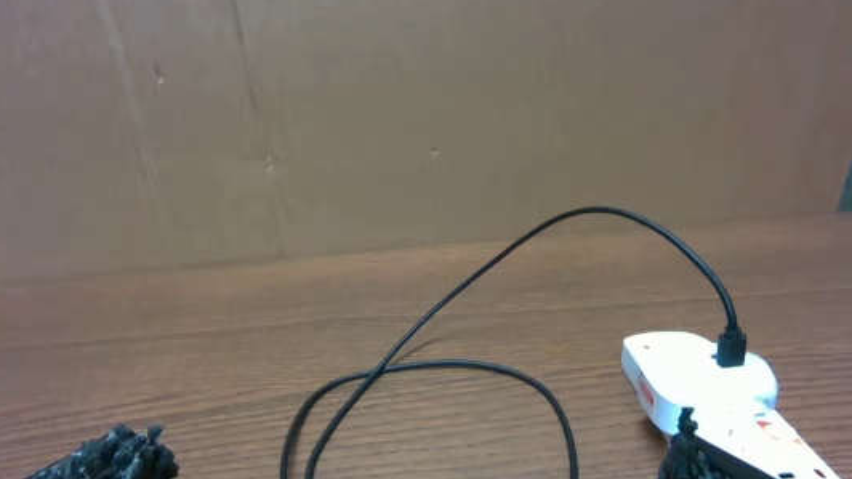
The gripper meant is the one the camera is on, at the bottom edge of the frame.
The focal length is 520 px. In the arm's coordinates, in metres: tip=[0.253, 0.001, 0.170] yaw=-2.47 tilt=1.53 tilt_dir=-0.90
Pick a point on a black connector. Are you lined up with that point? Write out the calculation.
Black connector: pixel (731, 351)
Spot straight below the gripper: below the image
Gap right in the image ≈ 0.168 m
Gap up in the image ≈ 0.170 m
Image right, in the arm's axes = (cos(yaw), sin(yaw)) = (cos(-2.47), sin(-2.47)) = (-0.783, -0.622)
Image up, in the arm's axes = (-sin(yaw), cos(yaw)) = (0.622, -0.783)
Move = gap right * image right + gap up * image up = 0.168 * (-0.783, -0.622) + 0.170 * (0.622, -0.783) = (-0.026, -0.238) m
Goal = tip + move = (0.253, 0.001) + (-0.026, -0.238) = (0.227, -0.237) m
Distance to move = sqrt((-0.026)^2 + (-0.238)^2) = 0.239 m
Lined up (within 0.02 m)? 0.239 >= 0.02, so no
